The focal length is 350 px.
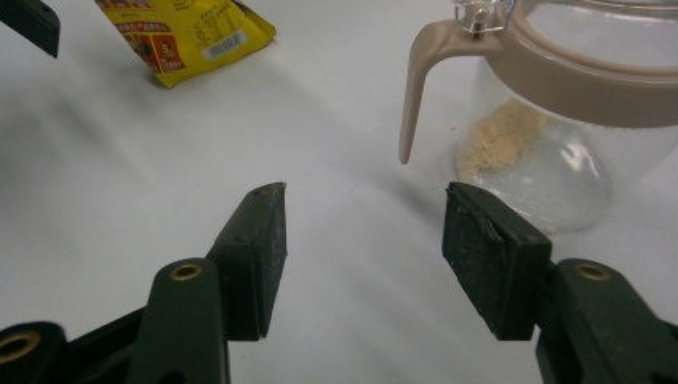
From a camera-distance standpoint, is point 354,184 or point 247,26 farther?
point 247,26

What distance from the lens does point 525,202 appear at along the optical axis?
176 mm

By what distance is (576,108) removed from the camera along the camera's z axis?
4.19 inches

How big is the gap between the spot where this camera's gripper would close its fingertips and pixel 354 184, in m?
0.086

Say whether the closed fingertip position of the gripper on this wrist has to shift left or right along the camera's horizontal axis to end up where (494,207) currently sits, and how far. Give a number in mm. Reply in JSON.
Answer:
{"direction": "right", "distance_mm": 30}

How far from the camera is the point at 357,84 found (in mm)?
244

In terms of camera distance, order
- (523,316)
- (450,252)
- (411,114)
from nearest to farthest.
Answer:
(523,316), (450,252), (411,114)

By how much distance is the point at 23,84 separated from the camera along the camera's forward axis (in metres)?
0.303

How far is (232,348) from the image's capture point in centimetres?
15.8

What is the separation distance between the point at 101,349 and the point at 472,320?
136 mm

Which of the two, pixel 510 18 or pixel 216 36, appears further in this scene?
pixel 216 36

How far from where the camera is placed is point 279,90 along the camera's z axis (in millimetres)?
252

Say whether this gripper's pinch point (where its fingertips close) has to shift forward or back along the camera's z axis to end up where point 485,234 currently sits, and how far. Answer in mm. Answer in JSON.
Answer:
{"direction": "back", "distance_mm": 32}

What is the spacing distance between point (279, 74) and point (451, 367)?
0.221m

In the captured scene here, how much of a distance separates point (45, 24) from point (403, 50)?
21.7 centimetres

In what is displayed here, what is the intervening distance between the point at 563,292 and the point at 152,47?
27.6cm

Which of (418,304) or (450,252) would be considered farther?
(418,304)

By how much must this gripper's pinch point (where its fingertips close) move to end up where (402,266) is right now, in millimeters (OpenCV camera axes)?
(22, 29, 55)

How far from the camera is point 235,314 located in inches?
2.86

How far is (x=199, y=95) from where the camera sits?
26.2cm

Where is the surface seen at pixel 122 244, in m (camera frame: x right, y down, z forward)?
(-0.124, 0.030, 0.198)

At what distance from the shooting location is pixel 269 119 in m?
0.237

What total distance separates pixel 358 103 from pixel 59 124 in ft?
0.759

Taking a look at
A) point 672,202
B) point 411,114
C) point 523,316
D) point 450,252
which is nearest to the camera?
point 523,316

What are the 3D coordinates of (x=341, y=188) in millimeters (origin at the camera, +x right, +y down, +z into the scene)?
(2, -2, 198)

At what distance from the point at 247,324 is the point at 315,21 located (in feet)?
0.924

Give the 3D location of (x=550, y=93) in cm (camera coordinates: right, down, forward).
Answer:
(6.7, -3.1, 10.9)
